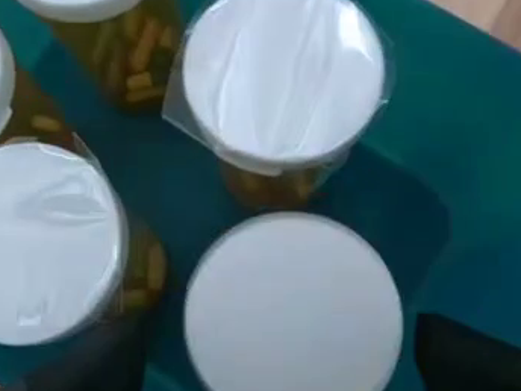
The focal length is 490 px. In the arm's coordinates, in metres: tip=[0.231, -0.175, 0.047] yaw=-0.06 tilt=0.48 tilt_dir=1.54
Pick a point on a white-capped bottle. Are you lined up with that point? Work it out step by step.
White-capped bottle: at (293, 322)
Going straight down, the gripper lands at: (283, 337)
Gap right in the picture ≈ 0.001 m
Gap up in the picture ≈ 0.004 m
Picture right, in the arm's axes = (cos(yaw), sin(yaw)) = (cos(-0.06), sin(-0.06)) = (0.998, -0.060)
Picture up, in the arm's axes = (-sin(yaw), cos(yaw)) = (0.060, 0.998)
Move = gap right * picture right + gap up * picture up = 0.001 * (0.998, -0.060) + 0.004 * (0.060, 0.998) = (0.001, 0.004) m
Target = tip + move = (0.231, -0.175) + (0.001, 0.004) = (0.232, -0.171) m
Length of the move = sqrt(0.001^2 + 0.004^2) = 0.004 m
Lined up (within 0.02 m)? 0.004 < 0.02, so yes
